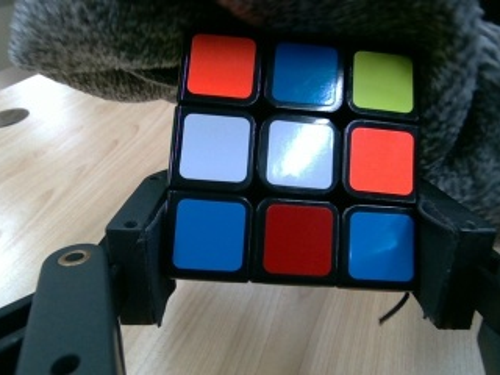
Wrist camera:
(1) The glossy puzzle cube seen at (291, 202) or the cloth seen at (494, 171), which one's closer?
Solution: That would be the glossy puzzle cube.
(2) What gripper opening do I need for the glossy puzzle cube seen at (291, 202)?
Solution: 6.2 centimetres, roughly.
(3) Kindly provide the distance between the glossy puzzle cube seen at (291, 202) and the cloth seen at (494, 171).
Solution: Estimated: 7.8 centimetres.
